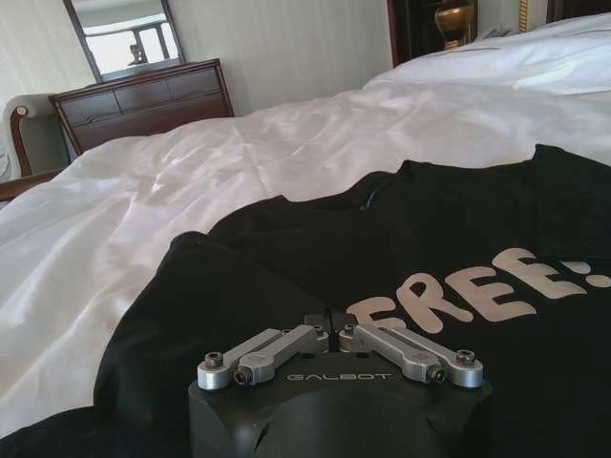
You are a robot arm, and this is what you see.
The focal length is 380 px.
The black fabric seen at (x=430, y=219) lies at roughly 32.6 cm from the camera.
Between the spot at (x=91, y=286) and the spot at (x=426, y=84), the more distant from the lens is the spot at (x=426, y=84).
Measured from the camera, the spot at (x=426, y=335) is 21.9 cm away.
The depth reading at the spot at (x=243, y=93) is 321.3 cm.
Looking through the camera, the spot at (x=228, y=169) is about 61.8 cm away.
